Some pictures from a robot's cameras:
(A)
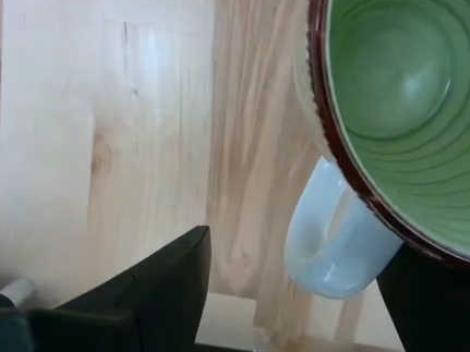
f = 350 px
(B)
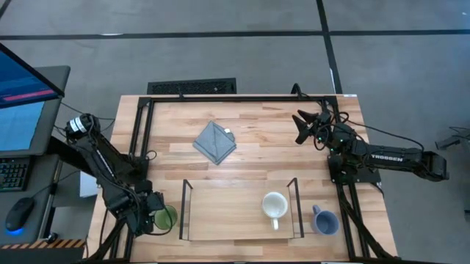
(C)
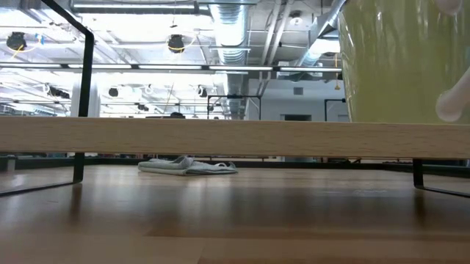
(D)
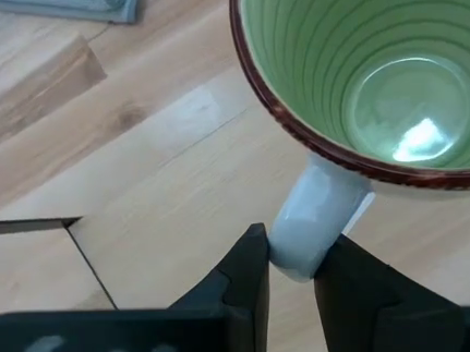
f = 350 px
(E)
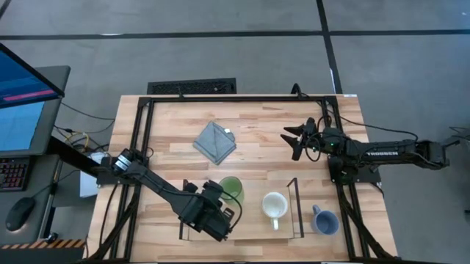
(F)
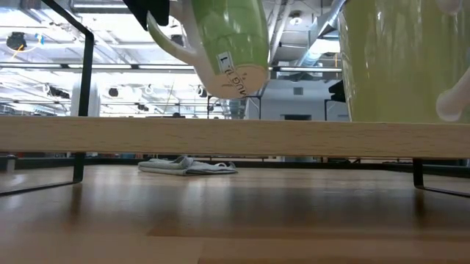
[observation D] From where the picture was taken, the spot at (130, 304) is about 21.6 cm away.
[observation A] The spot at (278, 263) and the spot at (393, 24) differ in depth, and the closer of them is the spot at (393, 24).
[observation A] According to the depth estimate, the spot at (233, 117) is 16.3 cm from the camera.
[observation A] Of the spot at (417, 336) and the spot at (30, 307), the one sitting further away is the spot at (30, 307).
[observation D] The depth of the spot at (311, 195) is 8.3 cm.
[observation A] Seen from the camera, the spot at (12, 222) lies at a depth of 18.0 cm.
